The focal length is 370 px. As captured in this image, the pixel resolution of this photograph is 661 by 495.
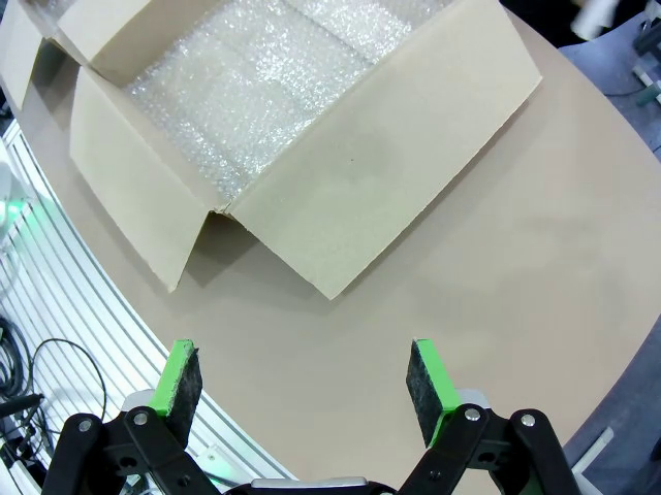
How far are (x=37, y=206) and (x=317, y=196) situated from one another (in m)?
0.631

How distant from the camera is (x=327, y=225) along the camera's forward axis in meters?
0.326

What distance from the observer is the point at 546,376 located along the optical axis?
348 millimetres

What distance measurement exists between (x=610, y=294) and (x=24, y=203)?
99.3 centimetres

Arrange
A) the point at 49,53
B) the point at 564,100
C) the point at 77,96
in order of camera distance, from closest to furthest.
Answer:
the point at 77,96 → the point at 564,100 → the point at 49,53

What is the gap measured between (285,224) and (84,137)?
0.836 ft

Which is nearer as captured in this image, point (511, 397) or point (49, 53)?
point (511, 397)

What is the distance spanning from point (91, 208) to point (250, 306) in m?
0.250

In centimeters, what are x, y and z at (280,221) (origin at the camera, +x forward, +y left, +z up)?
(31.6, 4.3, 2.9)

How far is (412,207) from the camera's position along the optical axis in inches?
13.36

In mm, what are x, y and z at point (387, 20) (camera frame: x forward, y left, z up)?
(366, -65, 269)

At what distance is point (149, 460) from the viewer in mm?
73

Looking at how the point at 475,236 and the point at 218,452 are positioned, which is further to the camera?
the point at 218,452

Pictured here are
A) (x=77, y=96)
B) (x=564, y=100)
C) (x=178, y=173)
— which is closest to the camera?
(x=178, y=173)

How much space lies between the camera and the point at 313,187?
31.2 cm

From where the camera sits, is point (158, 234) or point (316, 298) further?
point (316, 298)

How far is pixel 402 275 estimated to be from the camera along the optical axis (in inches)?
14.47

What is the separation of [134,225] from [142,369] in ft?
1.072

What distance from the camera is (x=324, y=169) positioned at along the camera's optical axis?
309 millimetres

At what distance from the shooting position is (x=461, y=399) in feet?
0.331

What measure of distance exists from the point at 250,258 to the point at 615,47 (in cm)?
189.9

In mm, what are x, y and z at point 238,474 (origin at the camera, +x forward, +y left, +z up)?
(515, 149, -353)

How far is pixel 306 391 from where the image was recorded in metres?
0.370
